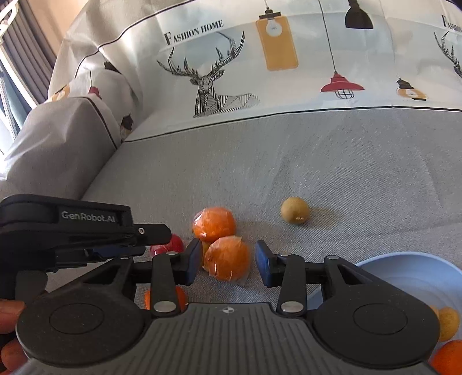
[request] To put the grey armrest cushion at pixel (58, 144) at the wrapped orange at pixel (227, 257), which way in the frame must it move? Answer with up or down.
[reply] Down
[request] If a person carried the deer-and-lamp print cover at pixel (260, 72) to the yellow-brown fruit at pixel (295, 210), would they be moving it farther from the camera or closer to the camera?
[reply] Closer
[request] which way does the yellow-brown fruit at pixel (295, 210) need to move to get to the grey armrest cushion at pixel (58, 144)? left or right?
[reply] Left
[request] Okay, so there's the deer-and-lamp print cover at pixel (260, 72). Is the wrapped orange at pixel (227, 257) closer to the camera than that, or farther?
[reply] Closer
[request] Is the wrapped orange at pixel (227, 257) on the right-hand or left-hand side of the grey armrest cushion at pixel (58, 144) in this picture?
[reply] Right
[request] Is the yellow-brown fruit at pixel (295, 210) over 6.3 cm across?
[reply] No
